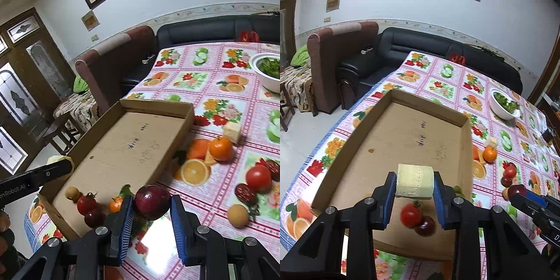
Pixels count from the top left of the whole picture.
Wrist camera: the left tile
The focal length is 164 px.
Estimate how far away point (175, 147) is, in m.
0.257
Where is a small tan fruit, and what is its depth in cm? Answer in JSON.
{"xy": [72, 193], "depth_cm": 26.5}
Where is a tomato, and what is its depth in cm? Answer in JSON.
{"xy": [258, 178], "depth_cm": 16.4}
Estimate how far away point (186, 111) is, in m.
0.302
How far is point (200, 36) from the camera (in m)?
1.116
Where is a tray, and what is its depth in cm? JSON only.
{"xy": [159, 105], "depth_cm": 33.4}
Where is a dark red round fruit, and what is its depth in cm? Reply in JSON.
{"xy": [152, 206], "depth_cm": 11.3}
